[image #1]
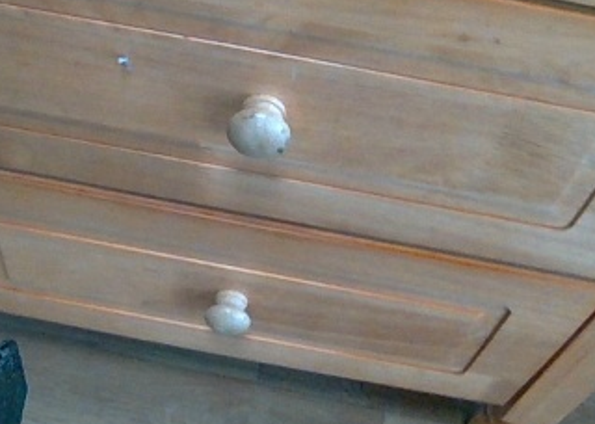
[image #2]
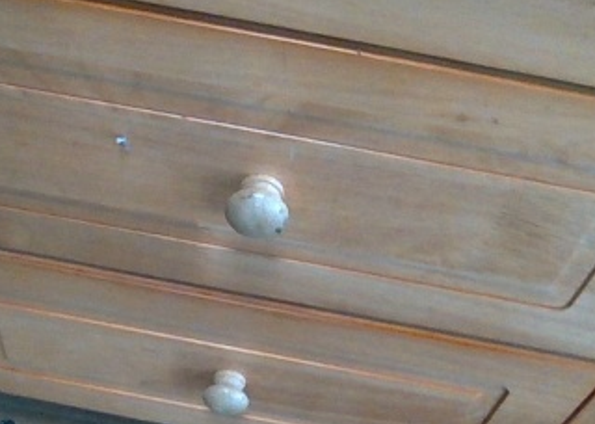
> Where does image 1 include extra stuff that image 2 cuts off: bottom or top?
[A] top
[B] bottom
B
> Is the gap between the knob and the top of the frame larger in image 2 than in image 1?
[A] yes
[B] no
A
